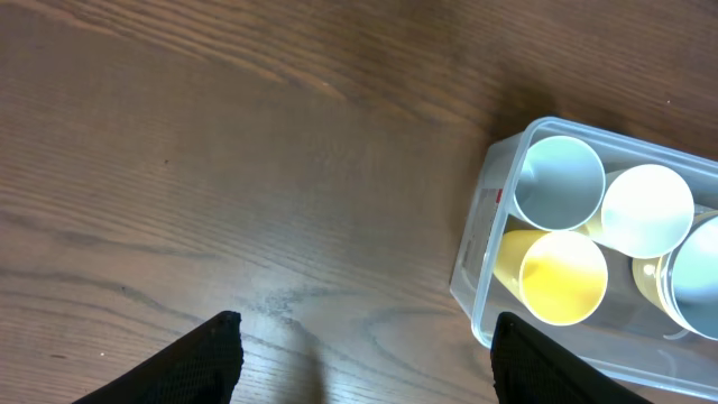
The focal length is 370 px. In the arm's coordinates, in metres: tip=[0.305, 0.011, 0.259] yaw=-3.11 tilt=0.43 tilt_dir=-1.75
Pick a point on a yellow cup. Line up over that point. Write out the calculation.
Yellow cup: pixel (552, 269)
Spot straight below the gripper: (335, 225)
Error right in the image ≈ 0.192 m
Error up in the image ≈ -0.034 m
Image right, in the arm's axes = (cos(yaw), sin(yaw)) = (cos(-3.11), sin(-3.11)) = (-1.000, -0.032)
Image up, in the arm's axes = (-sin(yaw), cos(yaw)) = (0.032, -1.000)
Move = error right × image right + error up × image up = 0.192 × (-1.000, -0.032) + (-0.034) × (0.032, -1.000) = (-0.193, 0.028) m
New position = tip + move = (0.305, 0.011) + (-0.193, 0.028) = (0.112, 0.039) m
Length of the move = √((-0.193)² + 0.028²) = 0.195 m
Already lined up (within 0.02 m)? 0.195 ≥ 0.02, so no
